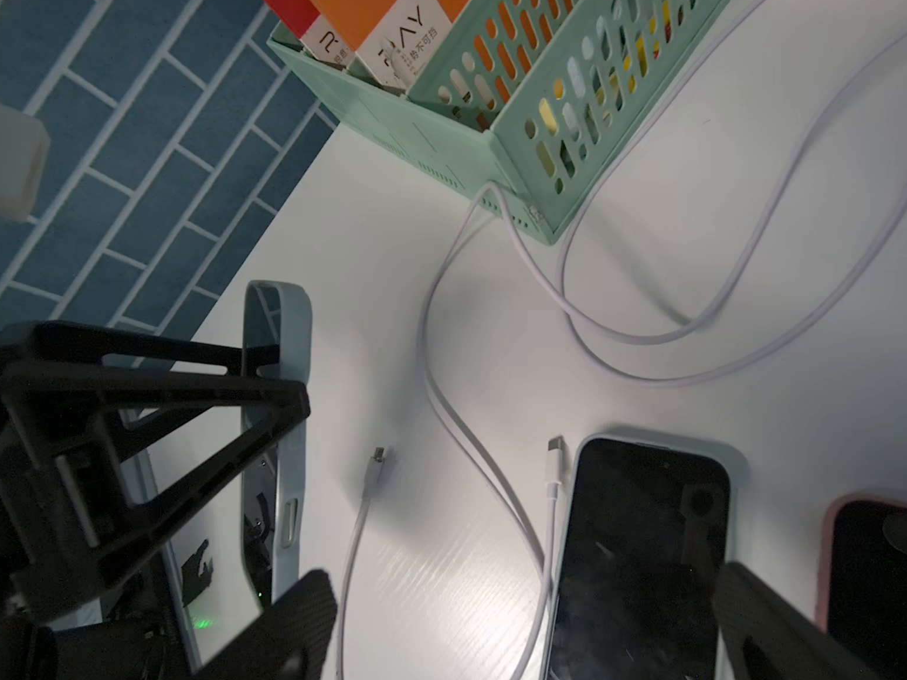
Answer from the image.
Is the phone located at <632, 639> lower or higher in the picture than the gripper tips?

The phone located at <632, 639> is lower in the picture.

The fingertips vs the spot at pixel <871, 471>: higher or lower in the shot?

The fingertips are lower in the shot.

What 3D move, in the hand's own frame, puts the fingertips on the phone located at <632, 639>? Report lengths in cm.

Go 5.3 centimetres to the right, 9.9 centimetres down and 4.4 centimetres forward.

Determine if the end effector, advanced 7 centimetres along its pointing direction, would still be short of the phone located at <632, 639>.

nope

